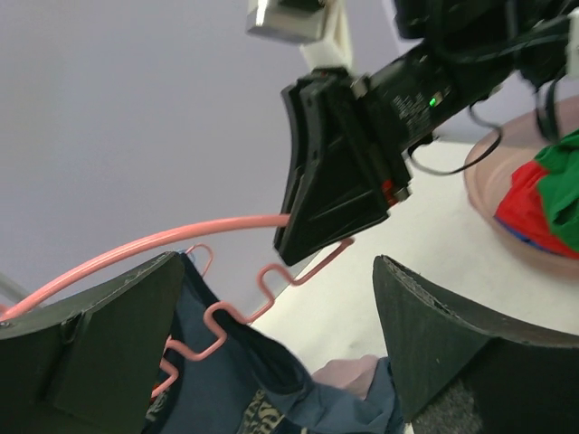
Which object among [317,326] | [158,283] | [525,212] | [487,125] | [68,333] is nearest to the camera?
[68,333]

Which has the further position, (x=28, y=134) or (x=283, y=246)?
(x=28, y=134)

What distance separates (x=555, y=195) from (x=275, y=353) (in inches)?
19.95

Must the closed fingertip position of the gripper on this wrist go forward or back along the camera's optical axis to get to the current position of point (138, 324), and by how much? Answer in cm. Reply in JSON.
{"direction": "back", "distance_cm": 4.1}

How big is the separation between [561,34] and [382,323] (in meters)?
0.200

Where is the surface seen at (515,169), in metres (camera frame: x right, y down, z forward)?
(0.487, -0.111, 0.754)

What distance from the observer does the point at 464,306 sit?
88mm

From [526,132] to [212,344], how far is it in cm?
75.0

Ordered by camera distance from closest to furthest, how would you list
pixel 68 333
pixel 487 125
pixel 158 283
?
pixel 68 333 < pixel 158 283 < pixel 487 125

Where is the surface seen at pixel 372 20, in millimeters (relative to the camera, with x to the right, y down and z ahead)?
(211, -500, 877)

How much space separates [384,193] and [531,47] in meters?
0.122

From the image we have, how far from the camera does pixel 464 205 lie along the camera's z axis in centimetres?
79.8

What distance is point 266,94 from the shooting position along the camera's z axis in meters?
0.770

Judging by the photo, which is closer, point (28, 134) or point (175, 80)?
point (28, 134)

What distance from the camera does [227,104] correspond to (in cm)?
72.8

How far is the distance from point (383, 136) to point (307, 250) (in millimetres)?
92

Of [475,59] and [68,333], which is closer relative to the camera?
[68,333]

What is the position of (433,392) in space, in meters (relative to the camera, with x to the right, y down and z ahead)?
(0.036, 0.042, 0.086)

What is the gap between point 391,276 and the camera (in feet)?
0.399

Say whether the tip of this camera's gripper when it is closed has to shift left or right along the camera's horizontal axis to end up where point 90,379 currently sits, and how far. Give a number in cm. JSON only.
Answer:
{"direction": "left", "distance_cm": 4.1}

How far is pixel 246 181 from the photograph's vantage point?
80.2 cm

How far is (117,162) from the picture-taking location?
0.644 metres

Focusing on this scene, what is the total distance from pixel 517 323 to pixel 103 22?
27.61 inches

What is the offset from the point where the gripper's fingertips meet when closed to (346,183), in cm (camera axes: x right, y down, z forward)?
(4.4, -4.1, 8.4)

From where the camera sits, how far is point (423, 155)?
1005mm

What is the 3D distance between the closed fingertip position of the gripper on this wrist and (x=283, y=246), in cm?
9.8

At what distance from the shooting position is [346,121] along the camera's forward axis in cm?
21.0
